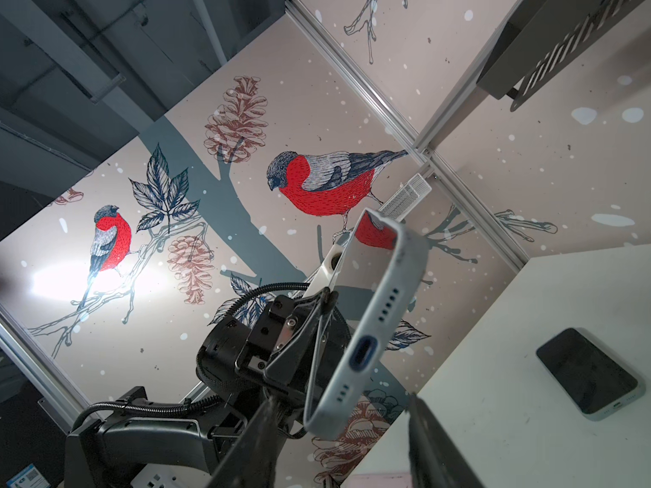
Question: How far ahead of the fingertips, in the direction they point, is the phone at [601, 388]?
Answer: 7.6 inches

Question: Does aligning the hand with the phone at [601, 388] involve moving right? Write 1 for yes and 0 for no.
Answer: 1

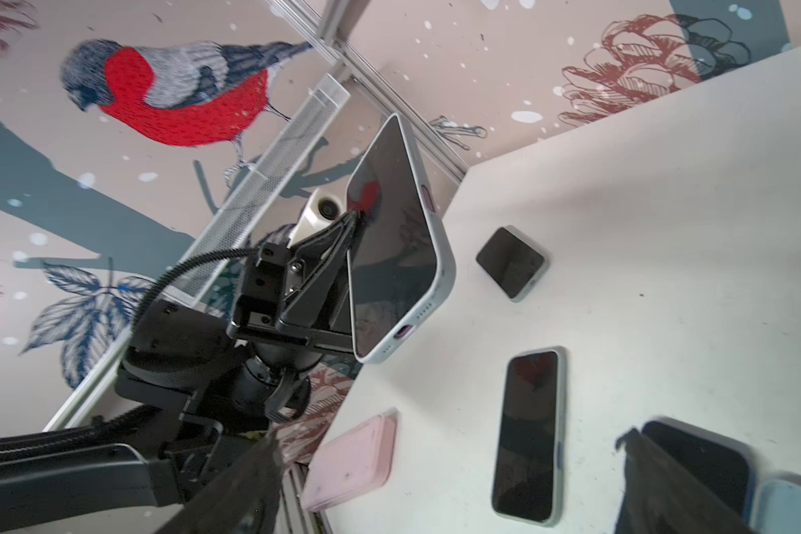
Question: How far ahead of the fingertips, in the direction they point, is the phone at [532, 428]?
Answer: 6.9 inches

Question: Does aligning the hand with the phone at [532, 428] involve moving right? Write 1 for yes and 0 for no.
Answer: 1

